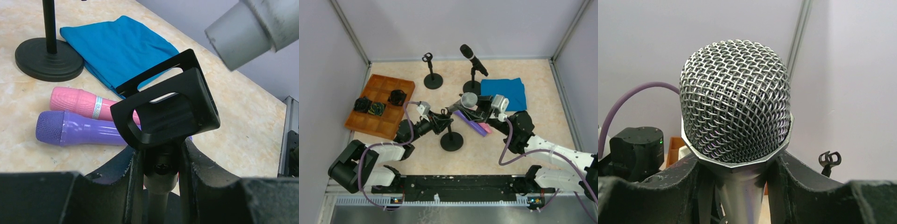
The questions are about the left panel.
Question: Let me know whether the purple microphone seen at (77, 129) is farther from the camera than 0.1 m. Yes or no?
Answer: Yes

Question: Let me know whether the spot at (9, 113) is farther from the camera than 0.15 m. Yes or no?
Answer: Yes

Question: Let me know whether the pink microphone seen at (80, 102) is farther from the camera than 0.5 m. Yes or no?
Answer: No

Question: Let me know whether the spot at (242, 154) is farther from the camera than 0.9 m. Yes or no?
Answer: No

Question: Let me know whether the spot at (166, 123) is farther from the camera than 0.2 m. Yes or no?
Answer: No

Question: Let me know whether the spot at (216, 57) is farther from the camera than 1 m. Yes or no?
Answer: No

